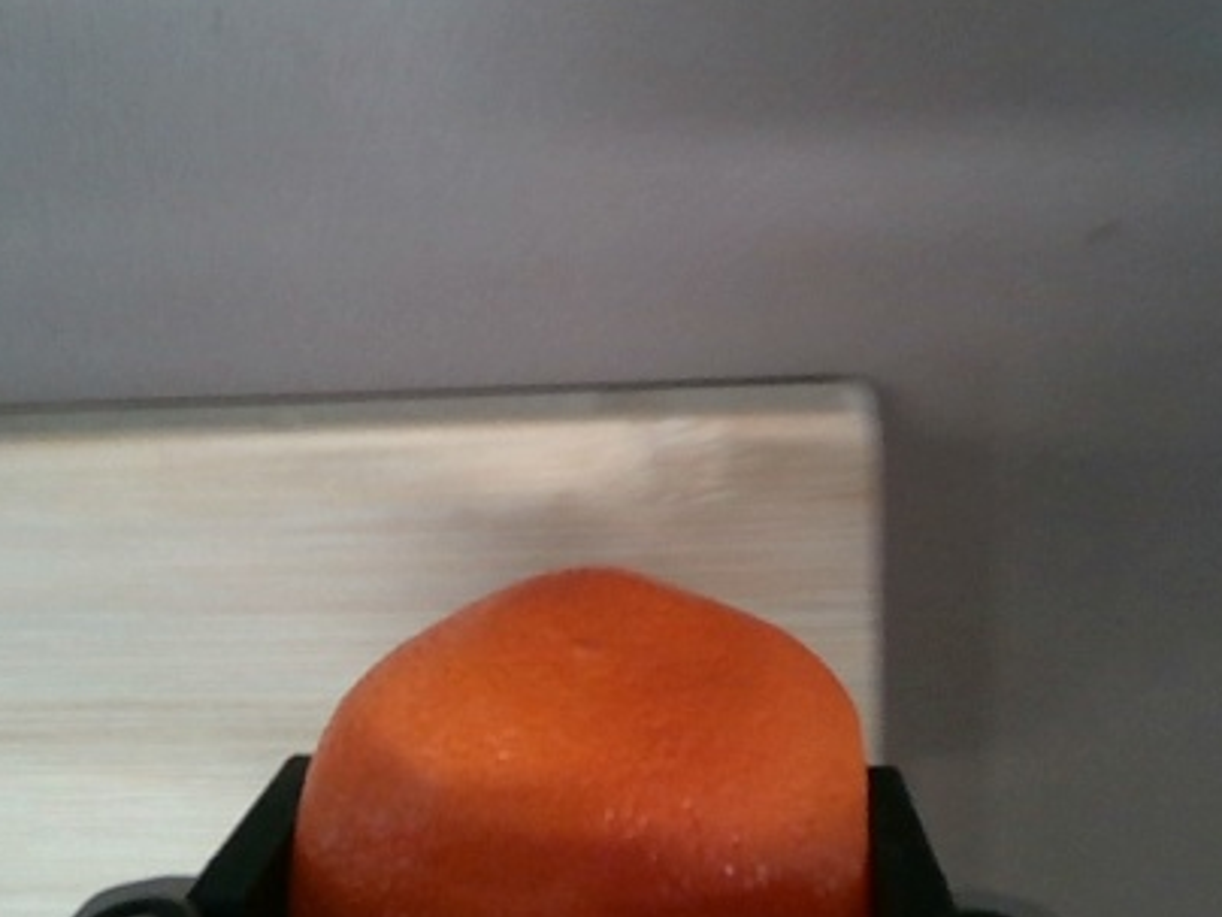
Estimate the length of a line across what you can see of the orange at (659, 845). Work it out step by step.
True span: about 6.2 cm
Edge pixels: (297, 845), (866, 845)
Span in the image = 866 - 297 = 569 px
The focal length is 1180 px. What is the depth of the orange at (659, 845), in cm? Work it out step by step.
Depth = focal length * true span / span in the image = 1180 * 6.2 / 569 = 12.9 cm
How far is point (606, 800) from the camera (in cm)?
12.1
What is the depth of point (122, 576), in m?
0.220
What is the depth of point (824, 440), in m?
0.199
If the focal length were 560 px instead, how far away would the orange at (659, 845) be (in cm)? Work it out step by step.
Depth = focal length * true span / span in the image = 560 * 6.2 / 569 = 6.1 cm
